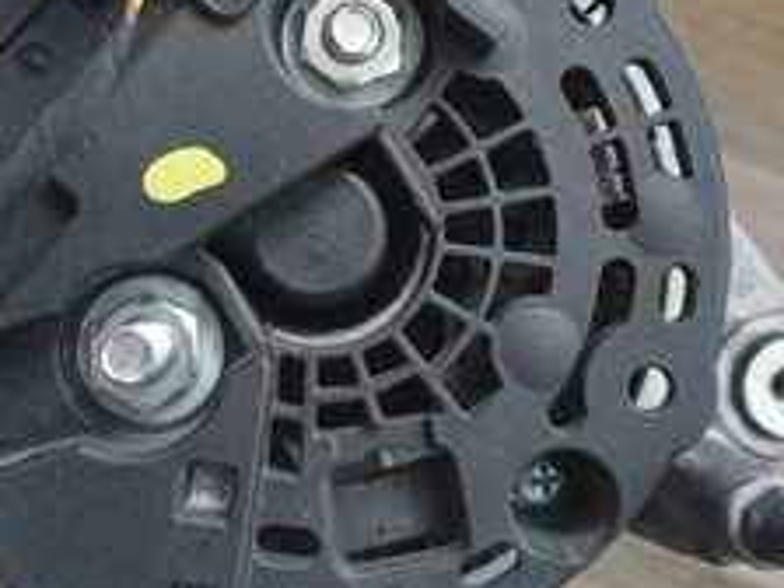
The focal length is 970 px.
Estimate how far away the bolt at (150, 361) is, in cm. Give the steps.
Endpoints: (151, 276), (152, 427)
True size ≈ 2.2 cm
Size in the image = √((152 - 151)² + (427 - 276)²) = 151 px
Distance = focal length · true size / size in the image = 970 · 2.2 / 151 = 14.1 cm
